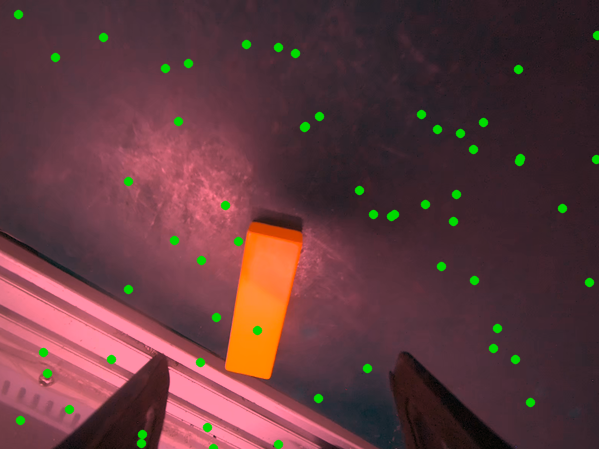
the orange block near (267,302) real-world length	0.10 m
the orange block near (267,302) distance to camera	0.15 m
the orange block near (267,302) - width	0.03 m
